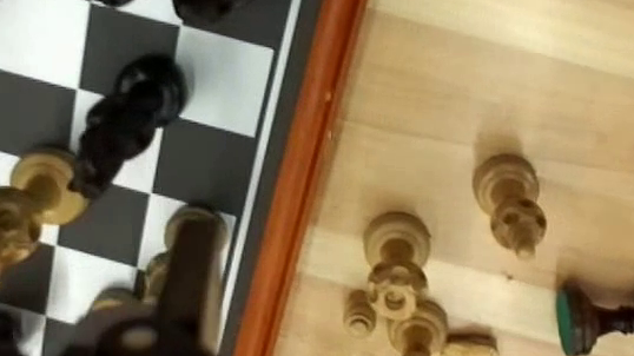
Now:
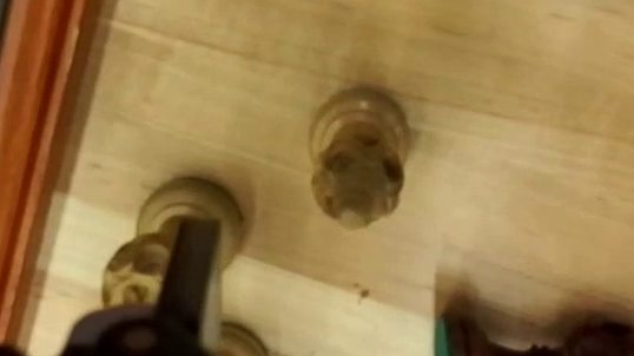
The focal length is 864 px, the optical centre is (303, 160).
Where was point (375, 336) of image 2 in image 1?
[517, 303]
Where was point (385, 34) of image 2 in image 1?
[521, 121]
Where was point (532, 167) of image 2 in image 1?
[617, 197]
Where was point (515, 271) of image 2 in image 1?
[607, 260]
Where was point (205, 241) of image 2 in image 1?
on the gripper
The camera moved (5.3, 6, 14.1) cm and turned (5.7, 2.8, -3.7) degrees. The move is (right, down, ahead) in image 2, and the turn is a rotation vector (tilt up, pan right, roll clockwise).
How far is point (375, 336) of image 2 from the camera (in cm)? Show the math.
In image 1: (517, 303)
Lens distortion: small
With the camera's turn undone = (517, 303) rotated by (-5.7, -2.8, 3.7) degrees = (464, 403)
Disparity in x = 464 - 375 = 89 px
Pixels from centre = 464 - 303 = 161 px
Depth = (focal length * move right - pixels from centre * move ahead) / disparity = (864 * 5.3 - 161 * 14.1) / 89 = (4579.2 - 2270.1) / 89 = 2309.1 / 89 = 25.9 cm
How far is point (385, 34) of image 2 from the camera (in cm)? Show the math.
In image 1: (521, 121)
Lens distortion: small
With the camera's turn undone = (521, 121) rotated by (-5.7, -2.8, 3.7) degrees = (476, 220)
Disparity in y = 220 - 34 = 186 px
Pixels from centre = 220 - 160 = 60 px
Depth = (focal length * move down - pixels from centre * move ahead) / disparity = (864 * 6 - 60 * 14.1) / 186 = (5184 - 846) / 186 = 4338 / 186 = 23.3 cm
